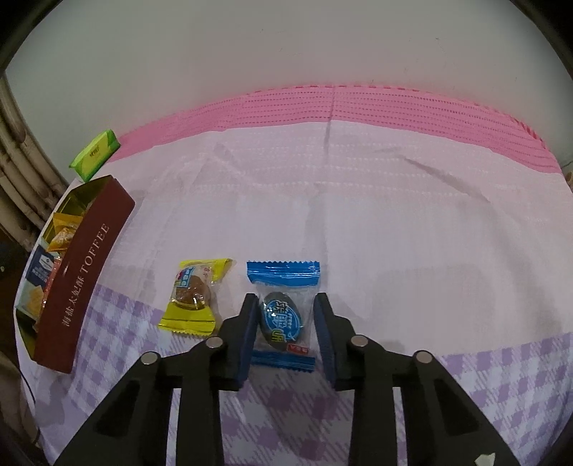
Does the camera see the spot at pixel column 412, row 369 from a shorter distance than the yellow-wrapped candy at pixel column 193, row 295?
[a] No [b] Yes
[b]
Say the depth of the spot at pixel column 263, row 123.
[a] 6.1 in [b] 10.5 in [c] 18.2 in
[b]
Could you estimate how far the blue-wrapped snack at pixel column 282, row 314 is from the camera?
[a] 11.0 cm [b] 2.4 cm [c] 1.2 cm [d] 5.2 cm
[a]
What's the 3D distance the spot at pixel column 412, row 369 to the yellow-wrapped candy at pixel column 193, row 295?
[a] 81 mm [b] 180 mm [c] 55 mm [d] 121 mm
[d]
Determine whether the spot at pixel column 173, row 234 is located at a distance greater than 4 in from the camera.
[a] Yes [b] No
[a]
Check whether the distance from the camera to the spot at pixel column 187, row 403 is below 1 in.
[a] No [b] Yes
[a]
